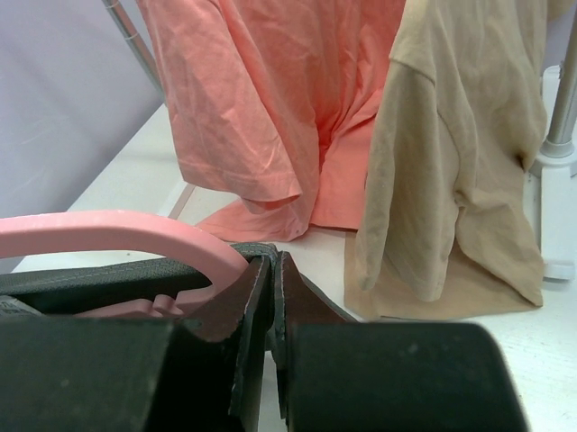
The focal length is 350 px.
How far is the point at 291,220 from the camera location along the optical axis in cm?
52.4

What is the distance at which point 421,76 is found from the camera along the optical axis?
0.632ft

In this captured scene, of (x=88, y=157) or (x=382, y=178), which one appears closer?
(x=382, y=178)

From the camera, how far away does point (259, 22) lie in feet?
1.099

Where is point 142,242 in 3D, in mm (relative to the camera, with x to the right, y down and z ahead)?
(-47, 7, 113)

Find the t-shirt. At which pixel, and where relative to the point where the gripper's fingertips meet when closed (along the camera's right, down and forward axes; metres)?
(99, 281), offset (-0.078, 0.010, 0.007)

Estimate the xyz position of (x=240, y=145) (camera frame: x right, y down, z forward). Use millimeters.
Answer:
(-42, -65, 304)

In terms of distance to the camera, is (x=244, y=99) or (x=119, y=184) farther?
(x=119, y=184)

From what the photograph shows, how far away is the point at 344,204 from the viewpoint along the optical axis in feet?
1.600

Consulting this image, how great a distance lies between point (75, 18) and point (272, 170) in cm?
70.1

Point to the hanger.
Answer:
(108, 230)

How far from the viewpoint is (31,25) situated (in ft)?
2.186

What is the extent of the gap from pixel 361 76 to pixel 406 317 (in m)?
0.356

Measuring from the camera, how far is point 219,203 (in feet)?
2.018

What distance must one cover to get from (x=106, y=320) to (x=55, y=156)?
864 mm

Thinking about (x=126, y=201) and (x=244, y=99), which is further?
(x=126, y=201)

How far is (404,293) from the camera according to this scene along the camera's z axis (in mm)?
401

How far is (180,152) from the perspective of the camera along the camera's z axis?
1.105 feet

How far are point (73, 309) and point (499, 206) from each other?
360mm
